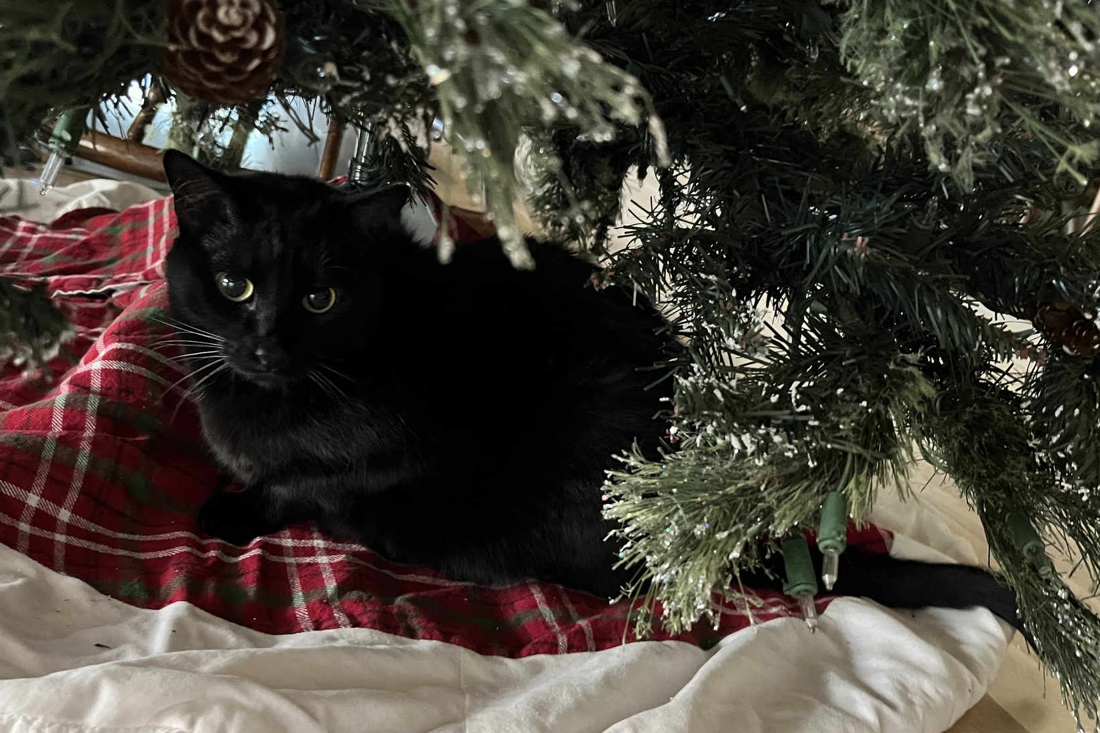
- Let's figure out how wide the black cat is. Measure in centimeters.
- 20.2 cm
